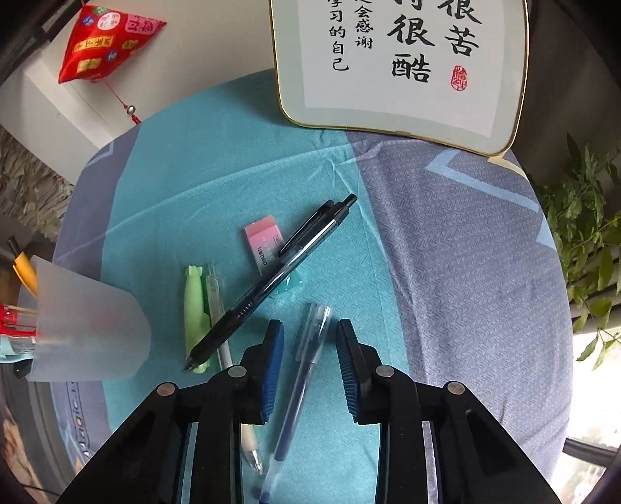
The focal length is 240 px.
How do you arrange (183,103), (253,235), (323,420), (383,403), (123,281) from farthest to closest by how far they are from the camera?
(183,103), (123,281), (253,235), (323,420), (383,403)

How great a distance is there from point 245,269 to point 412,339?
0.350 feet

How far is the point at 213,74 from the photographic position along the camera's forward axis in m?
0.352

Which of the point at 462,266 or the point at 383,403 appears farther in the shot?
the point at 462,266

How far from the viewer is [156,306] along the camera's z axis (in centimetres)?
14.9

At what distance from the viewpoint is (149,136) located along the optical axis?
22.0cm

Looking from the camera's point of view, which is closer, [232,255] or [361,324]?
[361,324]

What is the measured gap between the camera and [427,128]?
14.2cm

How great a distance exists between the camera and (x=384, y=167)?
0.489 feet

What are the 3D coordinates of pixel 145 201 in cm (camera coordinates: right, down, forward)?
(-15.4, -6.0, 18.2)

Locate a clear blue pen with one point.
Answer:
(300, 380)

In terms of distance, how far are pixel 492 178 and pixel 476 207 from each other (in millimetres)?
38

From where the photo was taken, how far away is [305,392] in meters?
0.118

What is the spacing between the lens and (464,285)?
0.395ft

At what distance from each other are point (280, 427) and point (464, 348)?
0.115 metres

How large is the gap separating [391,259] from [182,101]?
32.4 centimetres

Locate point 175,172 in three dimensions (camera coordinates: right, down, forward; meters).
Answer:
(-0.123, -0.085, 0.184)

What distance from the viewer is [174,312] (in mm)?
145
